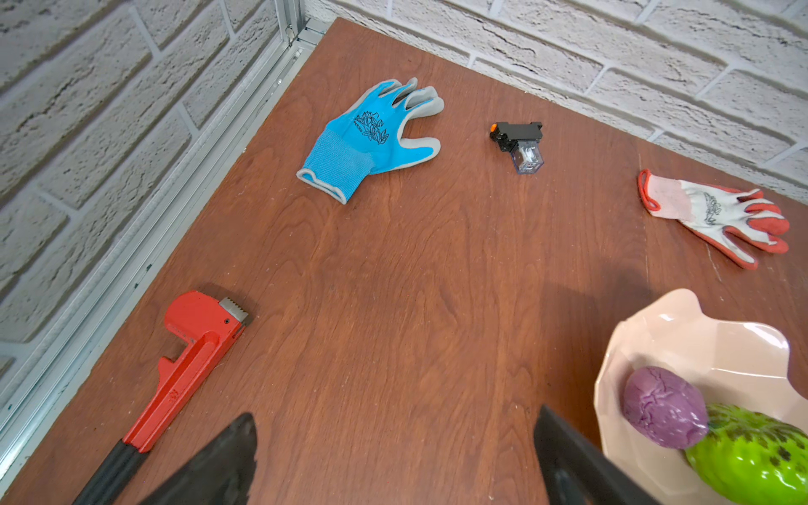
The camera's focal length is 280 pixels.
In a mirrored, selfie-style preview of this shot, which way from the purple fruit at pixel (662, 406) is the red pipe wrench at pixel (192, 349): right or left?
right
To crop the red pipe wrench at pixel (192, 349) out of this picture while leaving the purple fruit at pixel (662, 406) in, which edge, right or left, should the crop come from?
left
